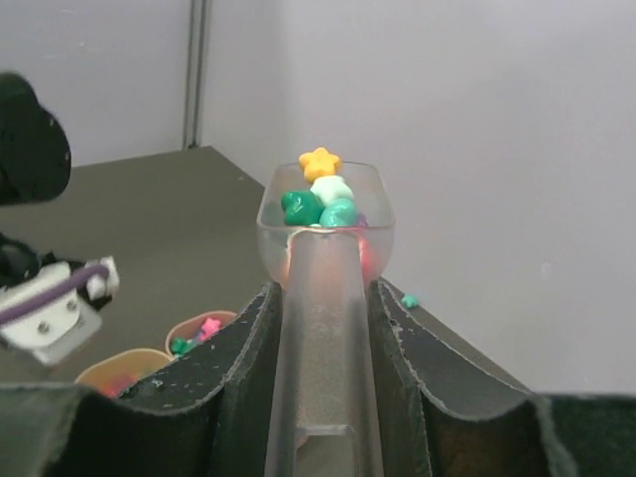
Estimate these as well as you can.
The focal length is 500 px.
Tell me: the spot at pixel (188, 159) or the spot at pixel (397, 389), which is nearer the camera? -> spot at pixel (397, 389)
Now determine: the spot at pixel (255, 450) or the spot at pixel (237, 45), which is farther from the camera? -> spot at pixel (237, 45)
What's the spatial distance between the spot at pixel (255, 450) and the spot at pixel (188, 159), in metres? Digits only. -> 0.976
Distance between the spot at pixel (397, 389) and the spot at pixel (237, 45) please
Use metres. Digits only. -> 0.943
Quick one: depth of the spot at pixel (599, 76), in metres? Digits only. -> 0.496
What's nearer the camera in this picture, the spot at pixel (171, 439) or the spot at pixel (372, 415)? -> spot at pixel (171, 439)
